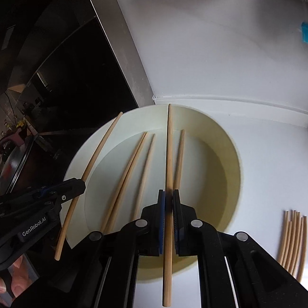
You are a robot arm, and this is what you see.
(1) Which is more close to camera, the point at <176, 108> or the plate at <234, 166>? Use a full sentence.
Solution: In the comparison between the point at <176, 108> and the plate at <234, 166>, the closer to the camera is the plate at <234, 166>.
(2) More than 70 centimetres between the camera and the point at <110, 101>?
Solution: nope
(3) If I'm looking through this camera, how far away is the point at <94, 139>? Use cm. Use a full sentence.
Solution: Seen from the camera, the point at <94, 139> lies at a depth of 28.6 centimetres.
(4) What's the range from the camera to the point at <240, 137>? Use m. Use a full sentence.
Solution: The point at <240, 137> lies at roughly 0.262 metres from the camera.
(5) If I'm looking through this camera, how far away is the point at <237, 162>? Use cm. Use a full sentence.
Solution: The distance from the camera to the point at <237, 162> is 15.3 centimetres.
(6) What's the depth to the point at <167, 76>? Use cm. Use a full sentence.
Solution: In this image, the depth of the point at <167, 76> is roughly 31.1 centimetres.
